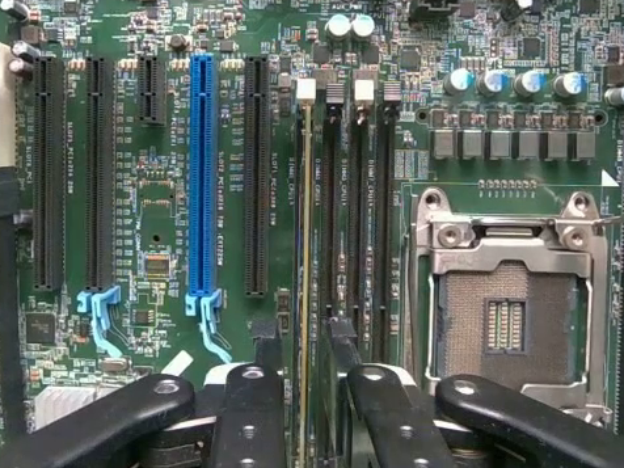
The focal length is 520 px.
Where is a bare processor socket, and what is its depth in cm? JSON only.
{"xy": [505, 311], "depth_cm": 19.6}
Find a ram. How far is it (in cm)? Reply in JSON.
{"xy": [306, 245], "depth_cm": 19.9}
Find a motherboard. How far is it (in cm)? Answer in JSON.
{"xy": [155, 206], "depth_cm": 20.5}
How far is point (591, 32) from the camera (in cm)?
19.6
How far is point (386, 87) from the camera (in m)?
0.183
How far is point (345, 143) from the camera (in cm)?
19.9
